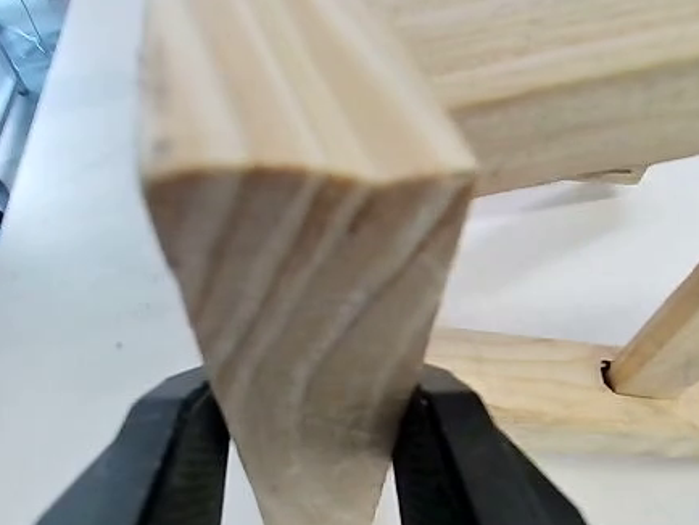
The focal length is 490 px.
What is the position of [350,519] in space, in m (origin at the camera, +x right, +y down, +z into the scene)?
(0.000, 0.059, 0.106)

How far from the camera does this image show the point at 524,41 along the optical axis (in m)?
0.080

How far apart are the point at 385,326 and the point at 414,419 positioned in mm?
20

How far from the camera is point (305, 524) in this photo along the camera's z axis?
105mm

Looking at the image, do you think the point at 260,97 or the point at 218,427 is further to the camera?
the point at 218,427

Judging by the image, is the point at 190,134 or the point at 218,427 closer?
the point at 190,134

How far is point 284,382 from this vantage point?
6.6 cm

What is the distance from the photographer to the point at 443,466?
63mm

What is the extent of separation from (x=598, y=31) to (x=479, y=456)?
0.065m

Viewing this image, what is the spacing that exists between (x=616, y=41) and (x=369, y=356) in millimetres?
59

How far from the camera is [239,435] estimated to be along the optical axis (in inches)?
2.88

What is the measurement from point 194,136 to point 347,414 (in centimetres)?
4.6

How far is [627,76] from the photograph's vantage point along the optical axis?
0.076 m

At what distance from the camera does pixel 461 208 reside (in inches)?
2.15

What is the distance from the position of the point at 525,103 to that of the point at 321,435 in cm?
6.0

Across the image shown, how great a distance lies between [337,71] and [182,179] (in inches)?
0.90

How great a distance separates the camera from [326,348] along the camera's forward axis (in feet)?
0.207

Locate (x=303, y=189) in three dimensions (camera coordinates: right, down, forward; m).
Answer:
(-0.005, -0.007, 0.051)

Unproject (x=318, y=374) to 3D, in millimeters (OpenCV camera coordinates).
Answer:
(-4, 16, 66)

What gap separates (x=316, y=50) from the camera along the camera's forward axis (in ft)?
0.200
